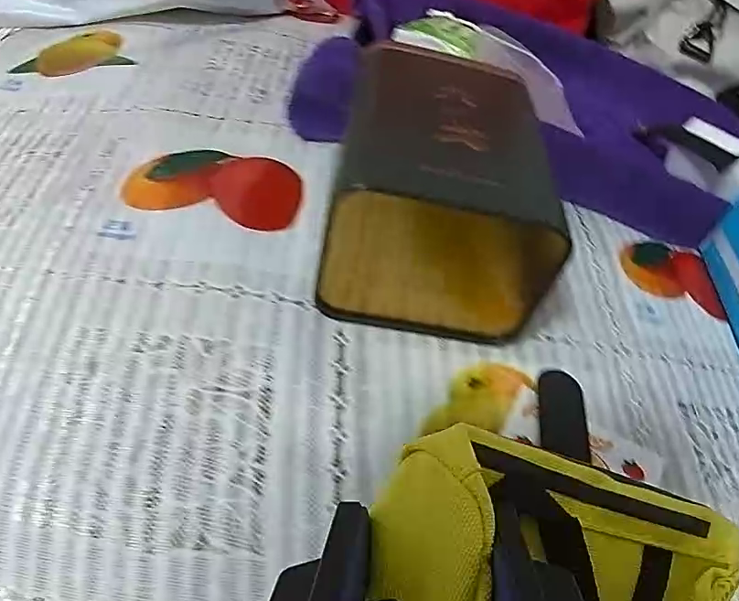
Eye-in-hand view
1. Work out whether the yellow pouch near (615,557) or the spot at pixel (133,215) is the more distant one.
The spot at pixel (133,215).
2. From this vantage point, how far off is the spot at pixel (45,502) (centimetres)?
Approx. 14.0 centimetres.
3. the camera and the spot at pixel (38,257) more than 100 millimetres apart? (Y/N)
Y.
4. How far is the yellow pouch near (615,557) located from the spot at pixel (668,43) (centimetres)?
Approx. 46.2 centimetres.
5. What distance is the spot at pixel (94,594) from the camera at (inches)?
Approx. 5.0 inches.
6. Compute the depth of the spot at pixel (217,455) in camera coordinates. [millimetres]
Approx. 164 millimetres.
